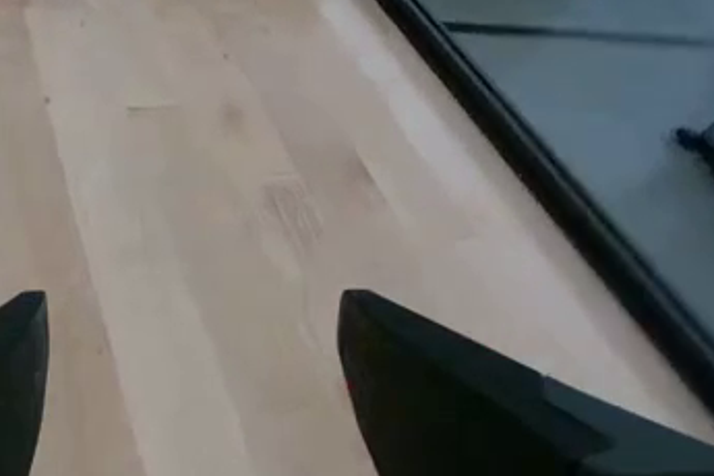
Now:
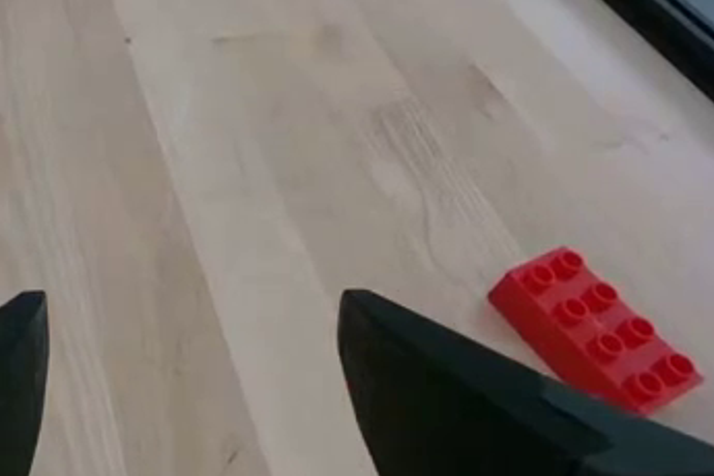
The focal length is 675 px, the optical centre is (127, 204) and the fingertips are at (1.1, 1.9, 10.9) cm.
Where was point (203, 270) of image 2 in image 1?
[107, 331]
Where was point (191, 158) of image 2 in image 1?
[100, 222]
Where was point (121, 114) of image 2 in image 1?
[36, 174]
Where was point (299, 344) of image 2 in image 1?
[189, 404]
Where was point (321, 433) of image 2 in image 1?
out of view
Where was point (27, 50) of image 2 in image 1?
out of view
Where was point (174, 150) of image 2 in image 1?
[86, 214]
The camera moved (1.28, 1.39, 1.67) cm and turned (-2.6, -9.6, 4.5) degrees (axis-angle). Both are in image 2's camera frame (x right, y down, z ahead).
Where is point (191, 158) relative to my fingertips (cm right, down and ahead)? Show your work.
Match in image 1: (100, 222)
Lens distortion: small
Corrected for the turn = (100, 222) rotated by (2.6, 9.6, -4.5) degrees = (214, 189)
Shift in y = 189 - 158 = 31 px
Pixels from centre = 189 - 204 = -15 px
Depth = (focal length * move down - pixels from centre * move ahead) / shift = (675 * 1.39 - (-15) * 1.67) / 31 = (938.25 - (-25.05)) / 31 = 963.3 / 31 = 31.1 cm
Right of the camera = (x - centre x) * depth / focal length = (191 - 127) * 31.1 / 675 = 2.9 cm
Down from the camera = (y - centre y) * depth / focal length = (158 - 204) * 31.1 / 675 = -2.1 cm
From the fingertips = (right, down, depth) - fingertips = (2.9, -2.1, 31.1) - (1.1, 1.9, 10.9) = (1.8, -4.0, 20.2) cm
Would closing now pinch that exact spot? no
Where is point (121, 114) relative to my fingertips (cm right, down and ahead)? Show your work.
Match in image 1: (36, 174)
Lens distortion: small
Corrected for the turn = (36, 174) rotated by (2.6, 9.6, -4.5) degrees = (146, 146)
Shift in y = 146 - 114 = 32 px
Pixels from centre = 146 - 204 = -58 px
Depth = (focal length * move down - pixels from centre * move ahead) / shift = (675 * 1.39 - (-58) * 1.67) / 32 = (938.25 - (-96.86)) / 32 = 1035.11 / 32 = 32.3 cm
Right of the camera = (x - centre x) * depth / focal length = (121 - 127) * 32.3 / 675 = -0.3 cm
Down from the camera = (y - centre y) * depth / focal length = (114 - 204) * 32.3 / 675 = -4.3 cm
From the fingertips = (right, down, depth) - fingertips = (-0.3, -4.3, 32.3) - (1.1, 1.9, 10.9) = (-1.4, -6.2, 21.4) cm
Would closing now pinch that exact spot? no
